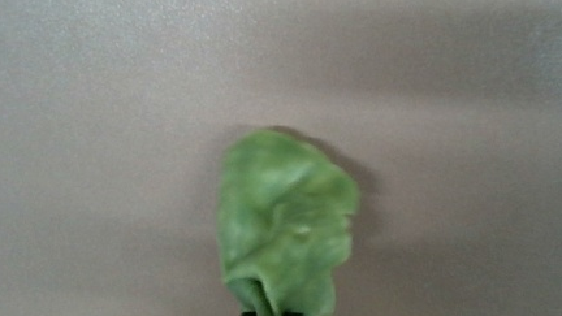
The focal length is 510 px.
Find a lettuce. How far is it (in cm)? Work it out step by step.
Position in the image: (282, 220)
Opposite edges: (221, 270), (347, 258)
Size in the image = √((347 - 221)² + (270 - 258)²) = 127 px
Physical size ≈ 4.3 cm
Depth = focal length × physical size / size in the image = 510 × 4.3 / 127 = 17.3 cm
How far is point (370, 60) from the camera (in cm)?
18.2
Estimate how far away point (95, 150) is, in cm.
19.5
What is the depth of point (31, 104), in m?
0.192
